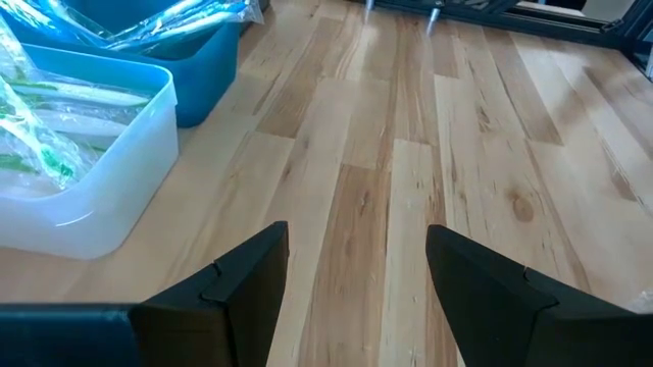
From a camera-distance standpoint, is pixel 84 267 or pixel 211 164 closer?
pixel 84 267

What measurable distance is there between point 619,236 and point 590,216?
0.023m

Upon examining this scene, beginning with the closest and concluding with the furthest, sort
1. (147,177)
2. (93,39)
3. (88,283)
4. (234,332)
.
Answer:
(234,332) → (88,283) → (147,177) → (93,39)

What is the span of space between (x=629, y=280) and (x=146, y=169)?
0.342 m

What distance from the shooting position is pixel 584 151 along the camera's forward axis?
1.092 ft

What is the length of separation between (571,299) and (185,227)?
8.43 inches

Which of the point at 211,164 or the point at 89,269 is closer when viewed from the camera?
the point at 89,269

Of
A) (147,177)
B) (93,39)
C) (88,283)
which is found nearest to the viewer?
(88,283)

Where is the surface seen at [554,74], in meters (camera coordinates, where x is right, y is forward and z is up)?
(0.308, 0.446, 0.153)

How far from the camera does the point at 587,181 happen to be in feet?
0.986

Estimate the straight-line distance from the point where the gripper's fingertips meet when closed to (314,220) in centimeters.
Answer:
13.0

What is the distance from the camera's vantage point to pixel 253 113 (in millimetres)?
313

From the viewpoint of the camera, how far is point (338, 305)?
19.7 centimetres

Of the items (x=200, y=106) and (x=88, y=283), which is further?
(x=200, y=106)

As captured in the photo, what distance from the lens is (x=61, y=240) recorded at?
0.179 metres

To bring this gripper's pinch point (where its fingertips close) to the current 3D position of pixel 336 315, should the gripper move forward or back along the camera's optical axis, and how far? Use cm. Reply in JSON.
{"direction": "forward", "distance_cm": 8.3}

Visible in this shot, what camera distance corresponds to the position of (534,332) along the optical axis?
2.33 inches

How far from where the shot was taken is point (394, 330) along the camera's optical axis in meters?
0.191

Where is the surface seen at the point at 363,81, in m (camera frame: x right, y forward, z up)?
(0.040, 0.378, 0.122)

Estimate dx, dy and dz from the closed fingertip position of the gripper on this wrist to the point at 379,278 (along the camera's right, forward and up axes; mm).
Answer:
(22, 102, -40)

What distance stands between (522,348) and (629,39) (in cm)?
68.9

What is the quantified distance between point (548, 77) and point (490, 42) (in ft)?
0.355

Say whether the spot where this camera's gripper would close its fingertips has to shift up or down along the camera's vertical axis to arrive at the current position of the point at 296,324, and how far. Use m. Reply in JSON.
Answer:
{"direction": "down", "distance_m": 0.059}

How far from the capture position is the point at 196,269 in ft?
0.664

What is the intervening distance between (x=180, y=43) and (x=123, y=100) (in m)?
0.101

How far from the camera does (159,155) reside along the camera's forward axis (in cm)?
23.2

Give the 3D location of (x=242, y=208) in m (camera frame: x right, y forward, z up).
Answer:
(-0.062, 0.237, -0.015)
